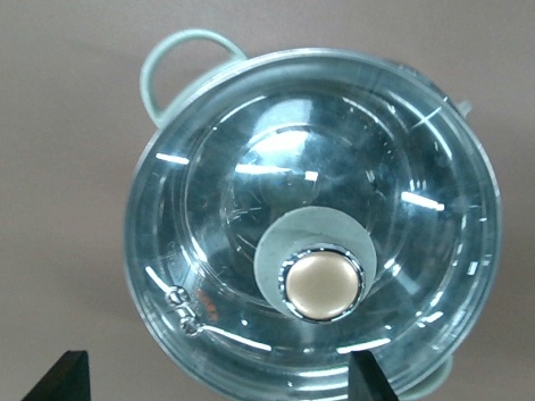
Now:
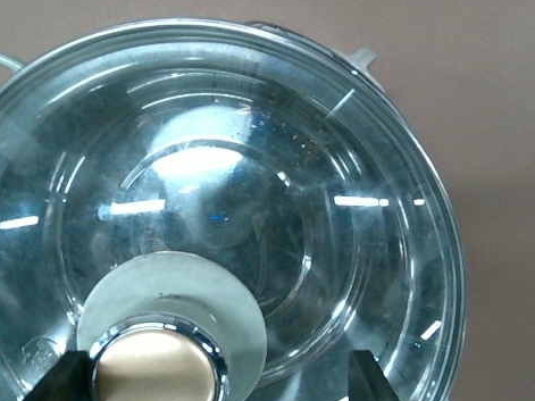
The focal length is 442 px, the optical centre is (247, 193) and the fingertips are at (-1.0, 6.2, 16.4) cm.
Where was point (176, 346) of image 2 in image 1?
[338, 261]
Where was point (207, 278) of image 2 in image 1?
[347, 224]
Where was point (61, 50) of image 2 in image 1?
[279, 57]
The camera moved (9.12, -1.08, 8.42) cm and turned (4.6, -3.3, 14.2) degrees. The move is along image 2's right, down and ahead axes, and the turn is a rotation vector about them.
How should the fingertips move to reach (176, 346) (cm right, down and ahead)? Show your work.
In image 1: (338, 261)
Lens distortion: small
Without the rotation = (338, 261) rotated by (-4.6, 3.3, -14.2) degrees = (385, 270)
Parallax in x = 385 - 176 = 209 px
Pixels from centre = 385 - 247 = 138 px
Depth = (focal length · move right - pixels from centre · move ahead) / parallax = (442 · 9.12 - 138 · 8.42) / 209 = (4031.04 - 1161.96) / 209 = 2869.08 / 209 = 13.7 cm
Right of the camera = (x - centre x) · depth / focal length = (176 - 247) · 13.7 / 442 = -2.2 cm
Down from the camera = (y - centre y) · depth / focal length = (346 - 193) · 13.7 / 442 = 4.7 cm
From the fingertips = (right, down, depth) - fingertips = (-2.2, 4.7, 13.7) - (-1.0, 6.2, 16.4) = (-1.2, -1.5, -2.7) cm
Is that point where the fingertips would close? maybe
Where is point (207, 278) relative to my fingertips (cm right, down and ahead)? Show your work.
In image 1: (347, 224)
Lens distortion: small
Without the rotation = (347, 224) rotated by (-4.6, 3.3, -14.2) degrees = (384, 231)
Parallax in x = 384 - 207 = 177 px
Pixels from centre = 384 - 247 = 137 px
Depth = (focal length · move right - pixels from centre · move ahead) / parallax = (442 · 9.12 - 137 · 8.42) / 177 = (4031.04 - 1153.54) / 177 = 2877.5 / 177 = 16.3 cm
Right of the camera = (x - centre x) · depth / focal length = (207 - 247) · 16.3 / 442 = -1.5 cm
Down from the camera = (y - centre y) · depth / focal length = (278 - 193) · 16.3 / 442 = 3.1 cm
From the fingertips = (right, down, depth) - fingertips = (-1.5, 3.1, 16.3) - (-1.0, 6.2, 16.4) = (-0.5, -3.1, -0.1) cm
Is that point where the fingertips would close? no
